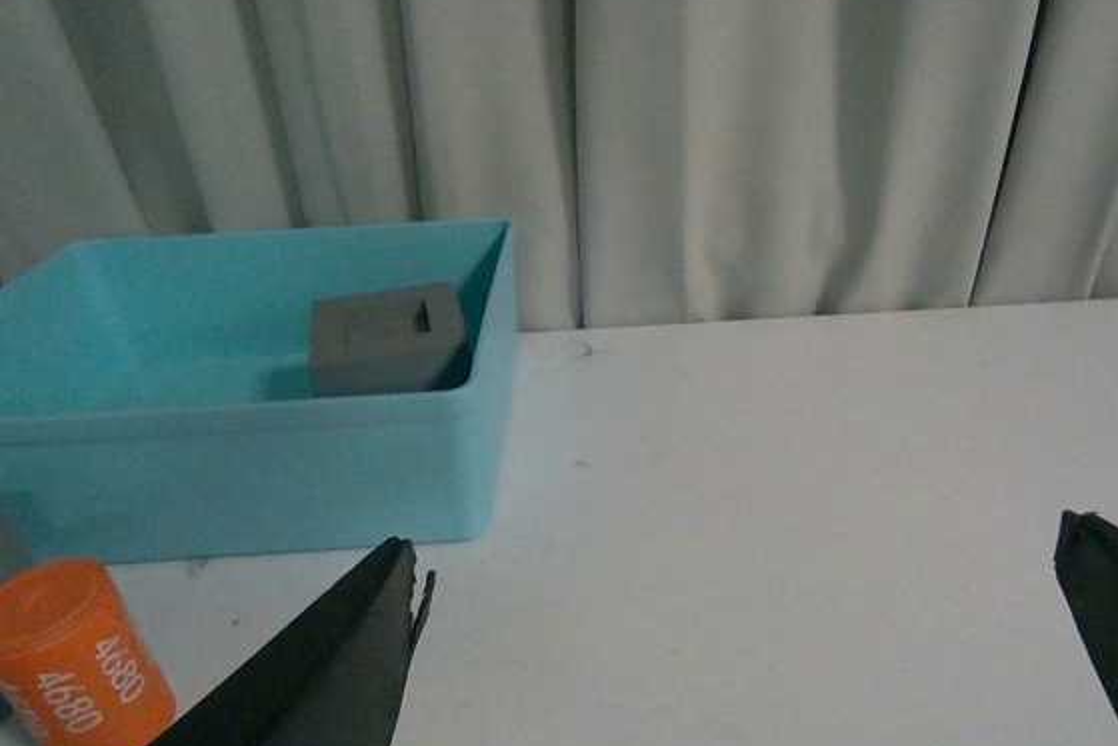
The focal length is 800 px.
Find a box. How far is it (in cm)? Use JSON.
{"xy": [189, 377], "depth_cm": 59.3}
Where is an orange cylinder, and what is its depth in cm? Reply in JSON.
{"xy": [87, 687], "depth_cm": 30.2}
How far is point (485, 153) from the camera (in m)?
0.558
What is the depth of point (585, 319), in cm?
64.6
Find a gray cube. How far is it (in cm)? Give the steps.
Pixel: (397, 341)
Endpoints: (310, 354), (464, 332)
Size in the image = sqrt((464 - 310)**2 + (354 - 332)**2) = 156 px
Physical size ~ 8.7 cm
Distance = focal length * physical size / size in the image = 800 * 8.7 / 156 = 44.6 cm
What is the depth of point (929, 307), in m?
0.656
